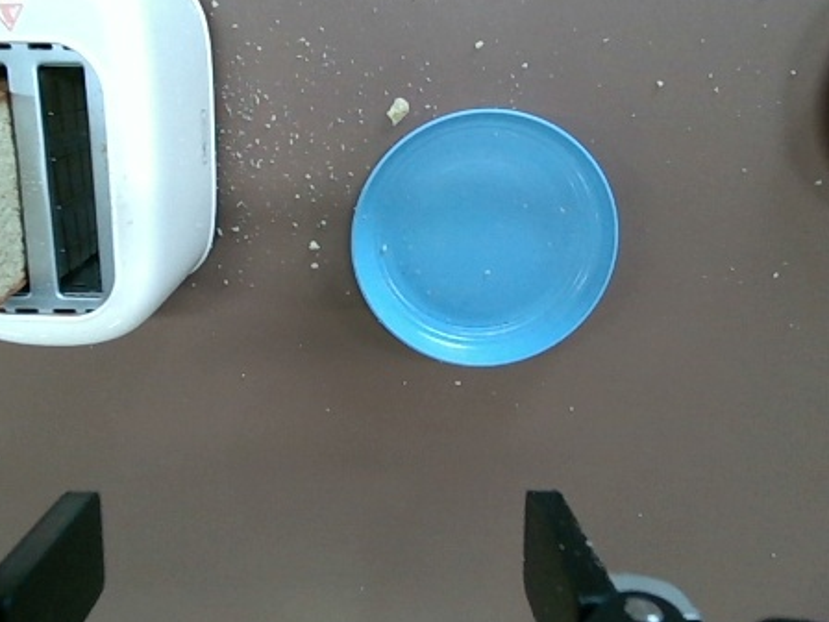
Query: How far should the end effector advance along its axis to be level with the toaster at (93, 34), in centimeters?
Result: 21.6
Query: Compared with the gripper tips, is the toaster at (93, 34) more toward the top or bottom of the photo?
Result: top
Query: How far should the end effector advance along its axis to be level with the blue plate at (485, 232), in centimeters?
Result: 38.7
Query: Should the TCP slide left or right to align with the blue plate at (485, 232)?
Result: right
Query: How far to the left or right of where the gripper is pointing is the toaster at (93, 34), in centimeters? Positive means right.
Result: -12.8
